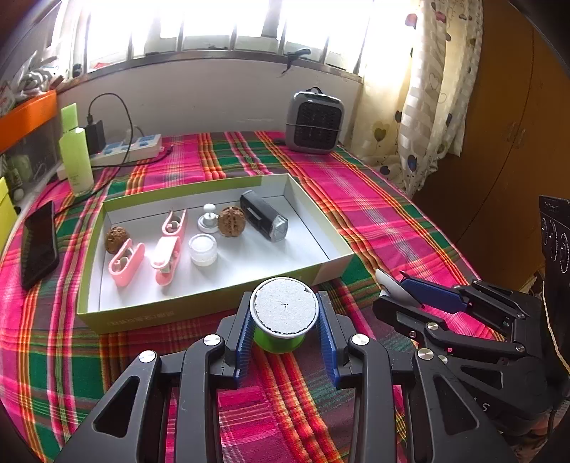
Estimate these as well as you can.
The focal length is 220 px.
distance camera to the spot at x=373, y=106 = 0.58 m
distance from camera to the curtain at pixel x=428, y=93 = 0.39 m
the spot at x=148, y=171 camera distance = 0.30 m
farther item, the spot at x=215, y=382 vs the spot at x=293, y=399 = the spot at x=293, y=399
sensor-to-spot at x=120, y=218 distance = 0.21 m
